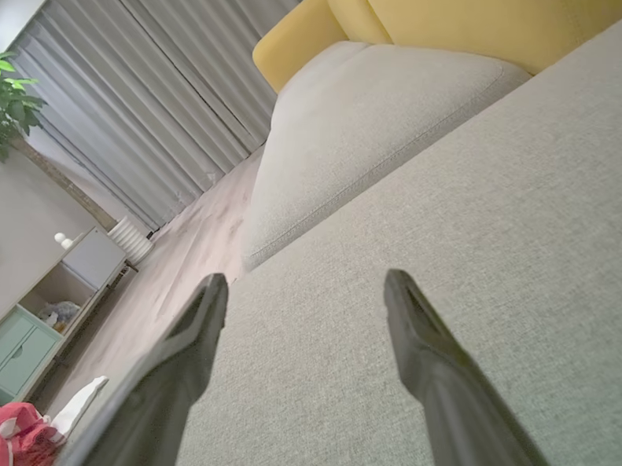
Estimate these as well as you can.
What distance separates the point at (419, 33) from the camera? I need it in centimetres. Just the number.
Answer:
106.6
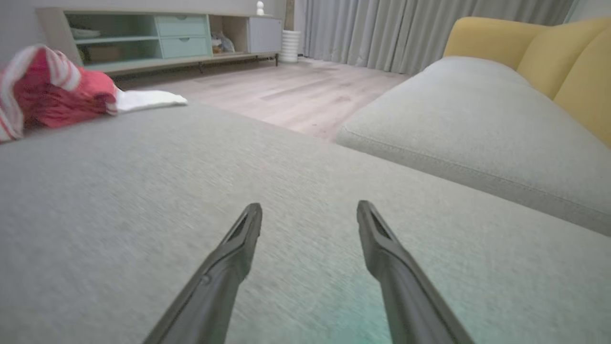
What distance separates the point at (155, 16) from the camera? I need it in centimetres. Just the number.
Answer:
160.9
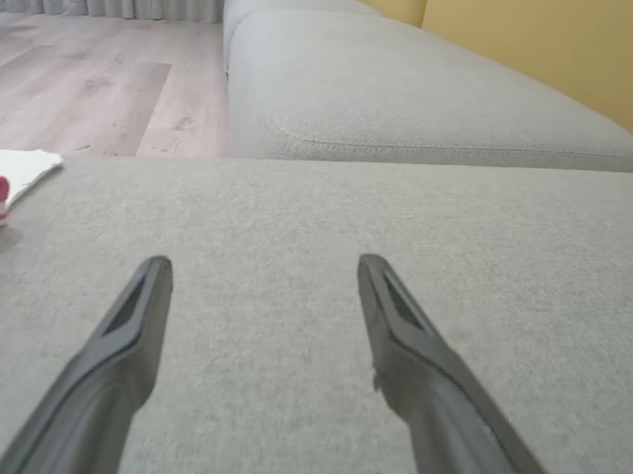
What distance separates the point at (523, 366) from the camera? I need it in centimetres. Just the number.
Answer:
20.7
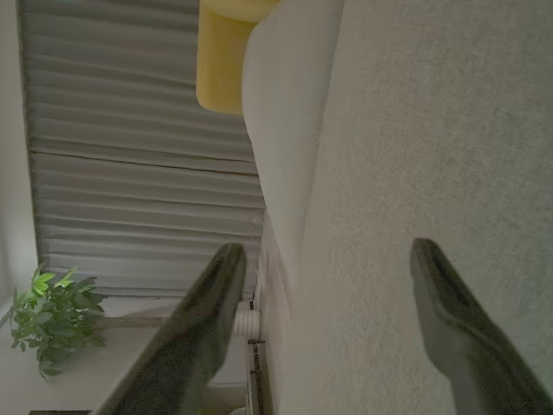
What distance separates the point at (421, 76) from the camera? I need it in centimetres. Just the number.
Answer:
19.5
